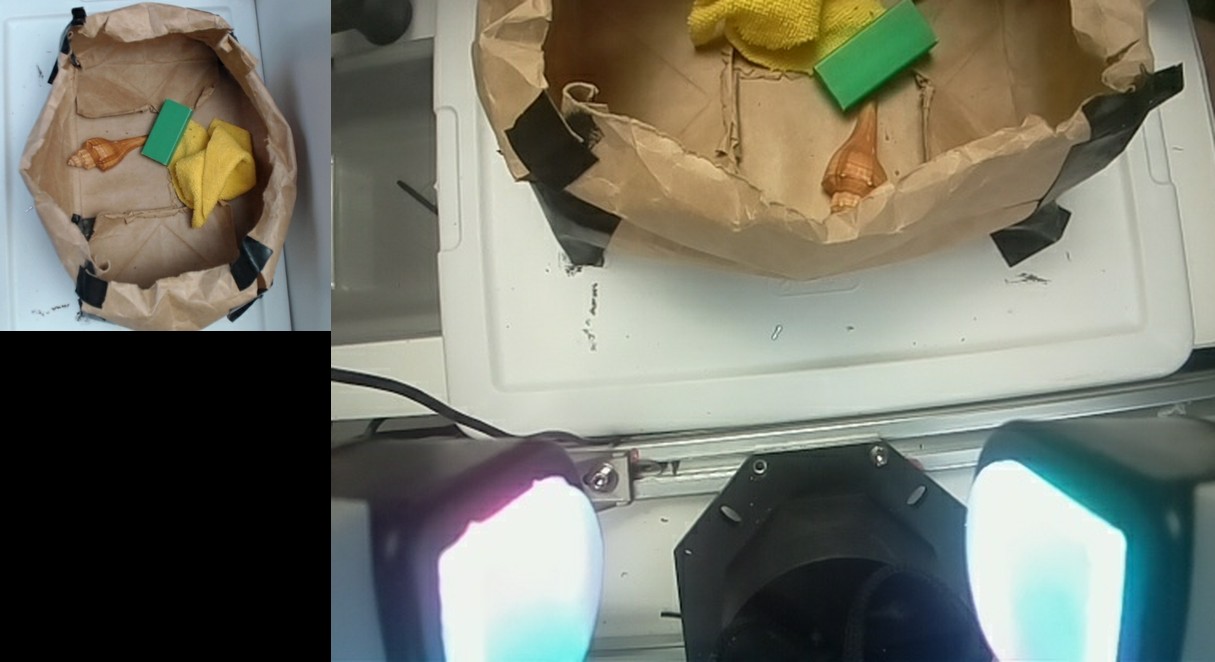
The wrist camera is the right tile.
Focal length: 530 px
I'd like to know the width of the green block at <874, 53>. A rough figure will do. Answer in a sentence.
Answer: The green block at <874, 53> is roughly 1 inch across.
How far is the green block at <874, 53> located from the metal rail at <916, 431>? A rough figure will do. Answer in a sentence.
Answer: The 3D distance between the green block at <874, 53> and the metal rail at <916, 431> comes to 8 inches.
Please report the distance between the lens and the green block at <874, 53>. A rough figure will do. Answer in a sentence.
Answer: Relative to the camera, the green block at <874, 53> sits at a depth of 11 inches.
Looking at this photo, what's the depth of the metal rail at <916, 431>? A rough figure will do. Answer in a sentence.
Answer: The metal rail at <916, 431> is at a depth of 11 inches.
